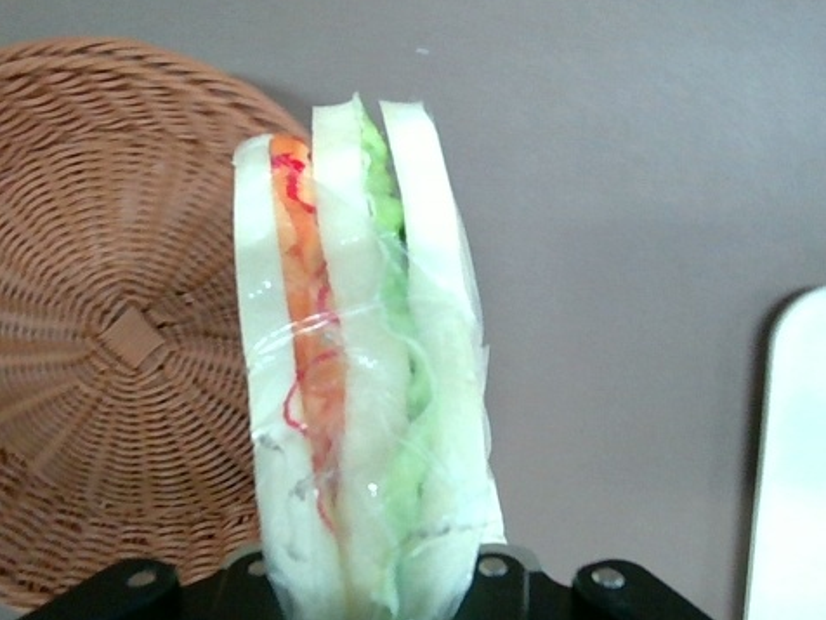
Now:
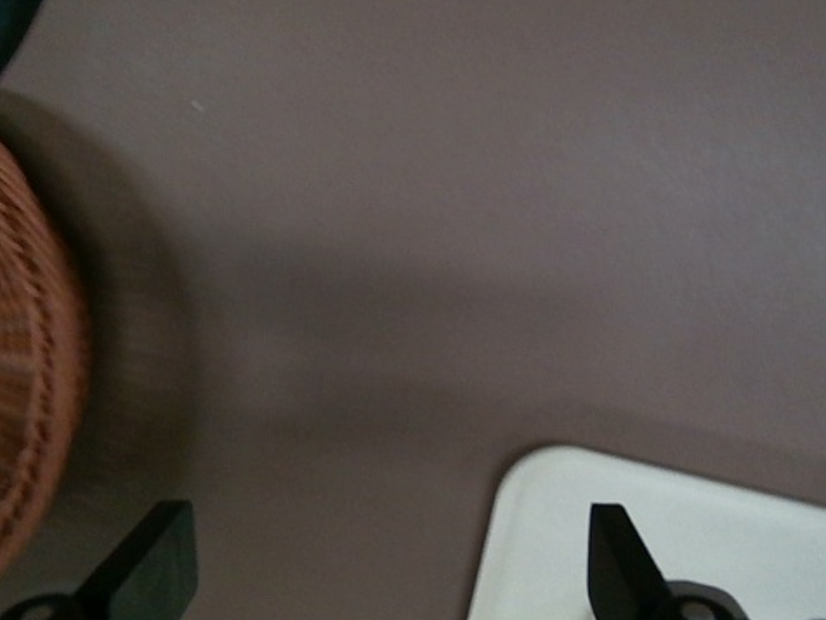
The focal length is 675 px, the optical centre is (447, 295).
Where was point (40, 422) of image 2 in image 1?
hidden
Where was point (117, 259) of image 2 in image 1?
hidden
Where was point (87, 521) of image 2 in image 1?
hidden
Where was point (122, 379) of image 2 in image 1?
hidden
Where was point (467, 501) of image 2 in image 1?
[739, 356]
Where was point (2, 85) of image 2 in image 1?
[219, 68]
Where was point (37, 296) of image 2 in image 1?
hidden
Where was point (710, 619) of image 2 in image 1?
on the gripper
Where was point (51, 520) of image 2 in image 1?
hidden
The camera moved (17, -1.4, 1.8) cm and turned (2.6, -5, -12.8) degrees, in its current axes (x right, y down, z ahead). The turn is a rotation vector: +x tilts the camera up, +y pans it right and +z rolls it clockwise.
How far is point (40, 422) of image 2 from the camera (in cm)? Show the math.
In image 1: hidden, so can't triangulate
Depth by eye ≈ 29.9 cm
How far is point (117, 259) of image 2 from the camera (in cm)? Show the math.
In image 1: hidden, so can't triangulate
Depth by eye ≈ 34.8 cm
